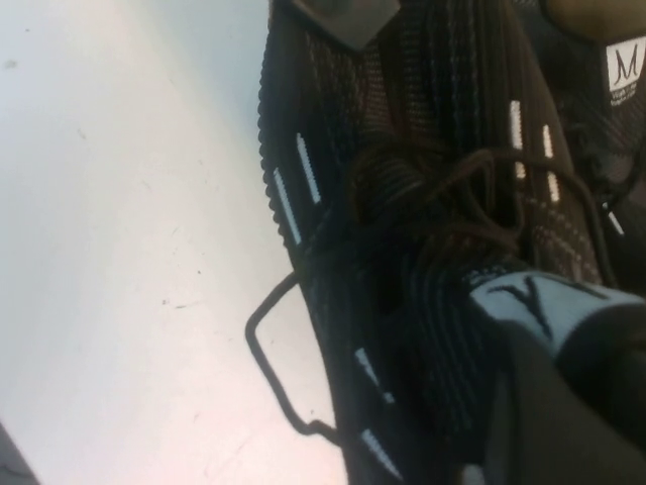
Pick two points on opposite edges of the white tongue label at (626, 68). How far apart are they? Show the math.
True size: about 3.6 cm
Edge pixels: (626, 41), (626, 100)
Size in pixels = 100 - 41 = 59 px
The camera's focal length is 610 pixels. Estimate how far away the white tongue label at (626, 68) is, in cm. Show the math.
Distance = focal length * true size / size in pixels = 610 * 3.6 / 59 = 37.2 cm
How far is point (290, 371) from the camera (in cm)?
41.4
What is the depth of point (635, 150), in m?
0.397
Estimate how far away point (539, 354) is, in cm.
10.0
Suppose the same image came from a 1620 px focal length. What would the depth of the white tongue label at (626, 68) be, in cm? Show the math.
Distance = focal length * true size / size in pixels = 1620 * 3.6 / 59 = 98.8 cm
